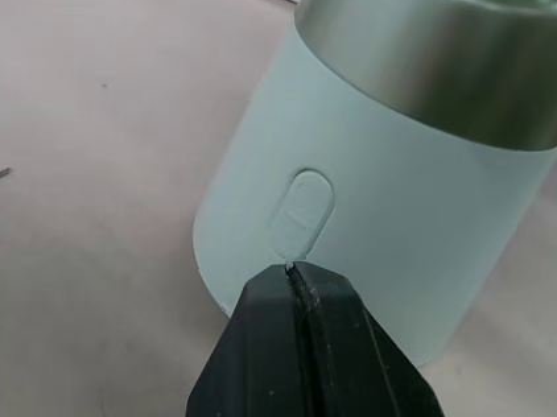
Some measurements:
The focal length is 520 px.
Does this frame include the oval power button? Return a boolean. true
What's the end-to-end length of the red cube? no red cube visible
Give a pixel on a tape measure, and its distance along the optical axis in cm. not in the image
